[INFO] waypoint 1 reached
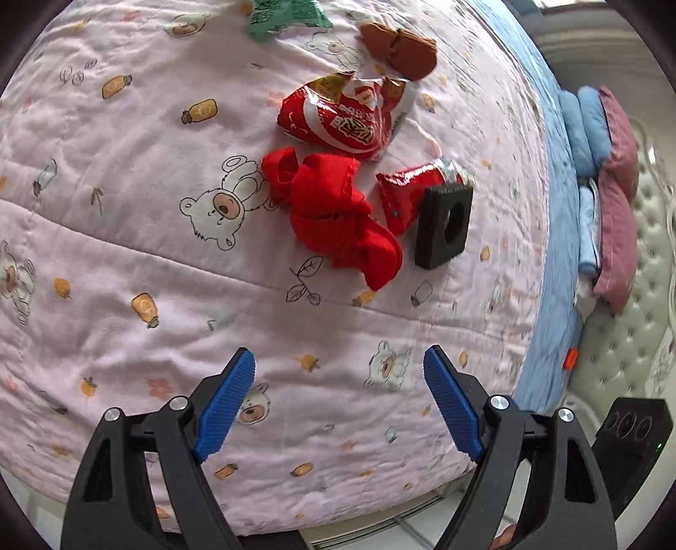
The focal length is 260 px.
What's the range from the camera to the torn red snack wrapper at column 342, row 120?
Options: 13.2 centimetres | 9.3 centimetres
13.2 centimetres

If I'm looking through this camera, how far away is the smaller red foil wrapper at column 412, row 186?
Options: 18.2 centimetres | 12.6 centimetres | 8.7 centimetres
18.2 centimetres

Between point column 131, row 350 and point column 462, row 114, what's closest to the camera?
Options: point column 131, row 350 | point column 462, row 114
point column 131, row 350

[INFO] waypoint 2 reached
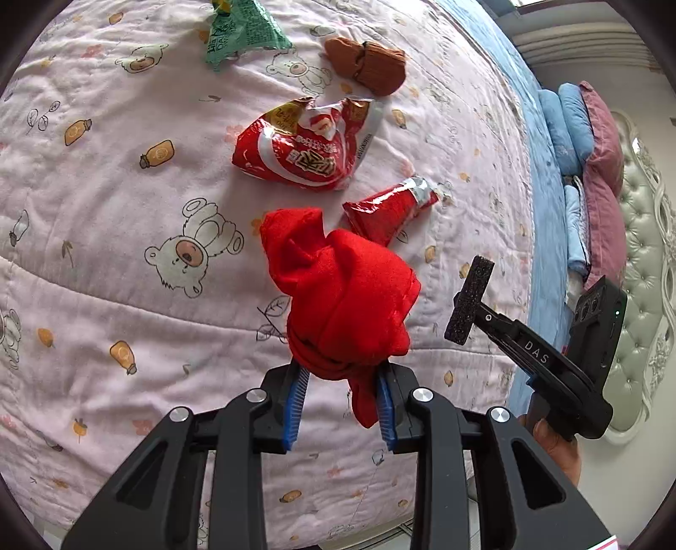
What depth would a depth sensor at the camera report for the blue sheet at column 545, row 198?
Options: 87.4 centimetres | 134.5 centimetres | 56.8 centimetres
56.8 centimetres

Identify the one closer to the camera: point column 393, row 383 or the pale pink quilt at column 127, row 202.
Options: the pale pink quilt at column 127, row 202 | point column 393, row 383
point column 393, row 383

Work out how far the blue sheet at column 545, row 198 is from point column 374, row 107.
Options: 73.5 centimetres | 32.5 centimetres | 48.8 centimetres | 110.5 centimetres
73.5 centimetres

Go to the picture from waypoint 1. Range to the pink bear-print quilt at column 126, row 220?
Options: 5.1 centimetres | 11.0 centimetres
11.0 centimetres

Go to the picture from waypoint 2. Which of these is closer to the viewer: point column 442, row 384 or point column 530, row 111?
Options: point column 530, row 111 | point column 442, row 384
point column 442, row 384

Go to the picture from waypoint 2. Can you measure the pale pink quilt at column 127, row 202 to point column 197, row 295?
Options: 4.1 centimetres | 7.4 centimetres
7.4 centimetres

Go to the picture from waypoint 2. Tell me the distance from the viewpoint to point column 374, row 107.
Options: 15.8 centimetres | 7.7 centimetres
15.8 centimetres

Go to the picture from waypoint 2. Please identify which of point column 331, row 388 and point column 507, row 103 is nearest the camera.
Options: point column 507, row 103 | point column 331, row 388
point column 331, row 388

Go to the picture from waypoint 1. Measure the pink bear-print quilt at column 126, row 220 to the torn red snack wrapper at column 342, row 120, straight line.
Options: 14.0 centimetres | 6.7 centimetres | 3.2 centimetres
14.0 centimetres

